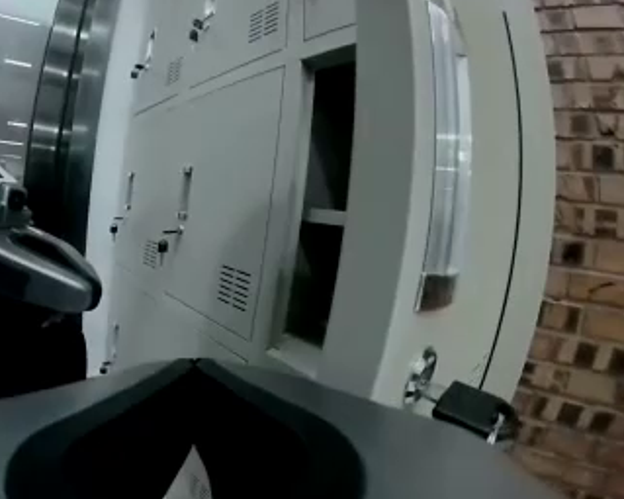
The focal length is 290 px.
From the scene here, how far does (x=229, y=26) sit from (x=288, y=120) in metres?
0.280

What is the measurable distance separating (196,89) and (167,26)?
319mm

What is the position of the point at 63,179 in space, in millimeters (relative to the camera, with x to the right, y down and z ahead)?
(-718, -210, 646)

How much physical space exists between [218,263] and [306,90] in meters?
0.315

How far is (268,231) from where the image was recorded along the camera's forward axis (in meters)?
0.438

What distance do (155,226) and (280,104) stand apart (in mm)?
413

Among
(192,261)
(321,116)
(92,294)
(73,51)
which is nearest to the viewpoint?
(92,294)

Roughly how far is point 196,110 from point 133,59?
18.18 inches

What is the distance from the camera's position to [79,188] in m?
0.654

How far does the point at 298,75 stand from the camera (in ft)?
1.322

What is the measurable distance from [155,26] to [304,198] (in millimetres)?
759

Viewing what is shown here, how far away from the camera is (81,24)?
2.096ft

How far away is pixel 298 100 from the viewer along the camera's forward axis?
1.333ft

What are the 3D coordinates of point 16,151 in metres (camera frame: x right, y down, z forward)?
(-0.900, -0.312, 0.584)

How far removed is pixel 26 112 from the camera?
1.908 ft

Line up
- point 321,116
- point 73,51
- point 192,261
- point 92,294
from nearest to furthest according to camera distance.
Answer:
point 92,294, point 321,116, point 192,261, point 73,51

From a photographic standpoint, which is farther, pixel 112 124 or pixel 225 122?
pixel 112 124

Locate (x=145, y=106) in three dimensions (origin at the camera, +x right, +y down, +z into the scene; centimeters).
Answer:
(-43.4, -40.2, 66.6)

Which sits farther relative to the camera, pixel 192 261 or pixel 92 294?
pixel 192 261

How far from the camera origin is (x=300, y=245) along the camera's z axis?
1.439 ft

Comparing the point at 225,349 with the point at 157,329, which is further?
the point at 157,329

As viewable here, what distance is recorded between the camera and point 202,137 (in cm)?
52.6

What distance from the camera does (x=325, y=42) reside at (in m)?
0.377
